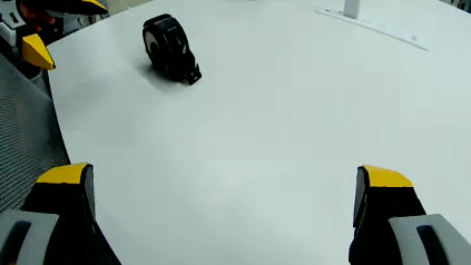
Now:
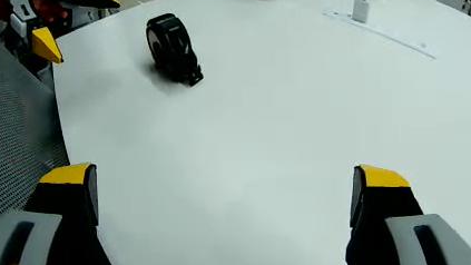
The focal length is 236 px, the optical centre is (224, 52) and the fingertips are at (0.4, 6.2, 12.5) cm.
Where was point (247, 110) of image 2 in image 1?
[247, 107]
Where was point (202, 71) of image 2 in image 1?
[200, 70]
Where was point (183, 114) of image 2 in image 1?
[181, 113]
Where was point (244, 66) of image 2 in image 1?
[241, 64]
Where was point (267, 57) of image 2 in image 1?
[263, 54]
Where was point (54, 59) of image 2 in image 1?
[45, 66]
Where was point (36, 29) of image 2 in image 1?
[26, 36]
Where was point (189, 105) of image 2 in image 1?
[188, 104]
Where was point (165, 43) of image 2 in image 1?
[162, 44]
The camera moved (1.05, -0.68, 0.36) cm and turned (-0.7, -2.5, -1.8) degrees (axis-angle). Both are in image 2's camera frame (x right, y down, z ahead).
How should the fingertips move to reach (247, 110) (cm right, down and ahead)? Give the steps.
In image 1: (247, 107)
Lens distortion: small
With the camera's turn undone = (247, 107) rotated by (0.7, 2.5, 1.8) degrees = (256, 105)
Disparity in x = 256 - 247 = 9 px, too small to triangulate
Estimated depth ≈ 27.8 cm
Right of the camera ≈ 2.8 cm
Down from the camera ≈ 7.0 cm
Offset = (right, down, depth) - fingertips = (2.8, 7.0, 27.8) - (0.4, 6.2, 12.5) = (2.4, 0.8, 15.3) cm
Would the fingertips close on that exact spot? no
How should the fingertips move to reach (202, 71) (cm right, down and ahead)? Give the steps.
In image 1: (200, 70)
Lens distortion: small
With the camera's turn undone = (200, 70) rotated by (0.7, 2.5, 1.8) degrees = (210, 66)
Disparity in x = 210 - 202 = 8 px, too small to triangulate
Estimated depth ≈ 35.3 cm
Right of the camera = (x - centre x) · depth / focal length = (202 - 224) · 35.3 / 236 = -3.3 cm
Down from the camera = (y - centre y) · depth / focal length = (71 - 52) · 35.3 / 236 = 2.8 cm
Offset = (right, down, depth) - fingertips = (-3.3, 2.8, 35.3) - (0.4, 6.2, 12.5) = (-3.7, -3.4, 22.8) cm
Would the fingertips close on that exact spot? no
